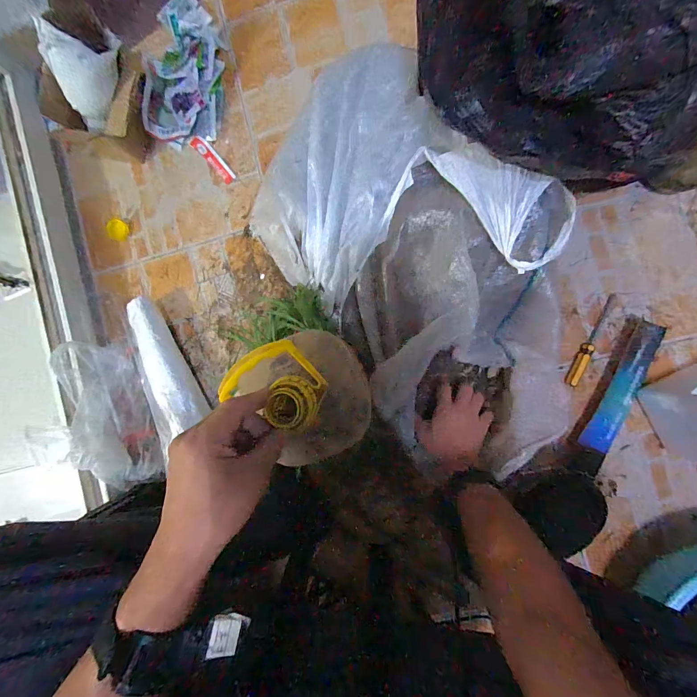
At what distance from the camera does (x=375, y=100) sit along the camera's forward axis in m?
0.477

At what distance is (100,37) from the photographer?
21.04 inches

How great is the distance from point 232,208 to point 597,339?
703 mm

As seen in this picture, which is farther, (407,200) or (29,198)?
(29,198)

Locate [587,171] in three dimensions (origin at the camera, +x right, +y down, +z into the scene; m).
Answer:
(0.326, -0.241, 0.469)

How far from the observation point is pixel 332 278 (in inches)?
20.91

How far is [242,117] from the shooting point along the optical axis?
0.656 metres

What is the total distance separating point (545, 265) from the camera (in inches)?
19.20

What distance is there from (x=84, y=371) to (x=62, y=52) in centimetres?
51.0

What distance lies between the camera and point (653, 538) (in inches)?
22.60

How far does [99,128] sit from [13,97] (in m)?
0.179

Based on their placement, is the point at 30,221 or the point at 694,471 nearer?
the point at 694,471

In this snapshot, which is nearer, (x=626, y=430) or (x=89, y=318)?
(x=626, y=430)

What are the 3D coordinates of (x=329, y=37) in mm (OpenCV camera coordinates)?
(-35, -580, 642)

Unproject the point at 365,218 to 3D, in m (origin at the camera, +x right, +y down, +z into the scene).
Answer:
(0.024, -0.185, 0.491)

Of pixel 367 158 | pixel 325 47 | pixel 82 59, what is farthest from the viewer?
pixel 325 47

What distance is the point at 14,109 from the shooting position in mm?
636

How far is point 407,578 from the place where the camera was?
1.184ft

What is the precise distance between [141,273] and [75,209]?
180 mm

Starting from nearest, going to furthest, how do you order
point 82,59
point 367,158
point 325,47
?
1. point 367,158
2. point 82,59
3. point 325,47

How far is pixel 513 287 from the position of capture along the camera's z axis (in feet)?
1.712

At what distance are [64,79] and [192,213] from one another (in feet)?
0.839

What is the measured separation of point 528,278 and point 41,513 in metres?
1.291
